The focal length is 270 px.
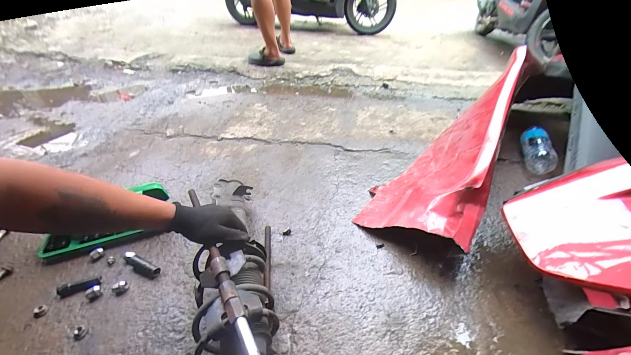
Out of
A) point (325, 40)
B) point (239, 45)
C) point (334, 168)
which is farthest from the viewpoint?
point (325, 40)

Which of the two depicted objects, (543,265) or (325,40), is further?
(325,40)

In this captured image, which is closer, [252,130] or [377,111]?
[252,130]

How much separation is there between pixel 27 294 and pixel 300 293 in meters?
0.595

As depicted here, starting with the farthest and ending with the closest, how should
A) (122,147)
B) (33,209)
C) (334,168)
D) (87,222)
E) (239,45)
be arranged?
(239,45), (122,147), (334,168), (87,222), (33,209)

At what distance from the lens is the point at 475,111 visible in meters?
0.822

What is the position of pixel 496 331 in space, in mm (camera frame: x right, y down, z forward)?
(336, 285, 502)

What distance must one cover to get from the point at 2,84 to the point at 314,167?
2265 millimetres

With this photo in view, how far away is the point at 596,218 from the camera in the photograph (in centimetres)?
49.2

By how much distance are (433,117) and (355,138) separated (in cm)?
43.8

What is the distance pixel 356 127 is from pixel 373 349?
2.970ft

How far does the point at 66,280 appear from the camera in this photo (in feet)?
2.034

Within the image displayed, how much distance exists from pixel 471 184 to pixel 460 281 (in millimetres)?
219

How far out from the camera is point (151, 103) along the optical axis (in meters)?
1.485

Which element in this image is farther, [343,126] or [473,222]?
[343,126]

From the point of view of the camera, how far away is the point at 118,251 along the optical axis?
672mm

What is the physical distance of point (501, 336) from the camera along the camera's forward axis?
496mm

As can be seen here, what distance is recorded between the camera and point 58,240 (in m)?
0.663

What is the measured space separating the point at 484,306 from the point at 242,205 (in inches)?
22.86

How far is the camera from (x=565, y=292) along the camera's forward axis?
49.0cm

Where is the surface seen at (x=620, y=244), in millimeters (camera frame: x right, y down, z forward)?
(500, 110, 444)

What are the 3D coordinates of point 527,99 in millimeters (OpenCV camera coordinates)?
(1101, -402, 1406)

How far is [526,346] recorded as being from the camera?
0.487 meters
